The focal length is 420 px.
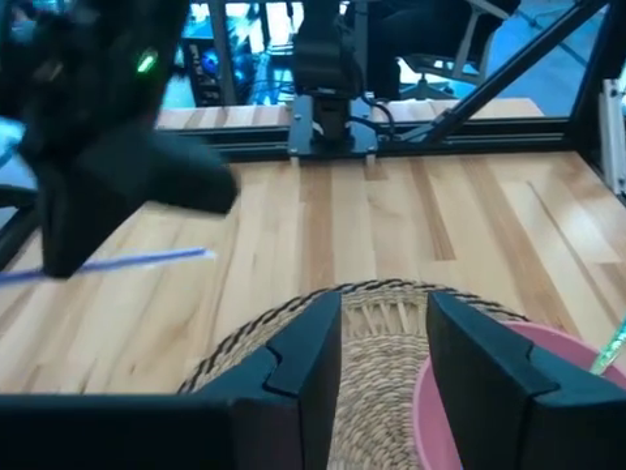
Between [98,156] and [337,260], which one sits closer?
[98,156]

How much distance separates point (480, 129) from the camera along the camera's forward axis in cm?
63.6

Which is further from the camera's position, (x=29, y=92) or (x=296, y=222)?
(x=296, y=222)

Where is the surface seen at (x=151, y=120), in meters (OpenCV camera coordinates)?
(-0.098, -0.070, 0.266)

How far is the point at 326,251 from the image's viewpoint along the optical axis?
18.83 inches

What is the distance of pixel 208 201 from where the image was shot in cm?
24.0

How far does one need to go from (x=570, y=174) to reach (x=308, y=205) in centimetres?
36.9

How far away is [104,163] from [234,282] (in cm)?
24.3

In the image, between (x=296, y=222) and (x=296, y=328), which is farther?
(x=296, y=222)

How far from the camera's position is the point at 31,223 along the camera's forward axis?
54.5 centimetres

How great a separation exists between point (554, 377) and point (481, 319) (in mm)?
26

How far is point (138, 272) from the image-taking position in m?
0.477

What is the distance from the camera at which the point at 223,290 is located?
1.466 ft

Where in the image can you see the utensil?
[125,265]

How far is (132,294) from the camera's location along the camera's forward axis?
0.452 metres

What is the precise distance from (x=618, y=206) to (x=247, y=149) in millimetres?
510

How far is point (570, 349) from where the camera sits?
27.7 cm

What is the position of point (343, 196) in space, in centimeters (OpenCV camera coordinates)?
(4.1, -5.0, 55.5)
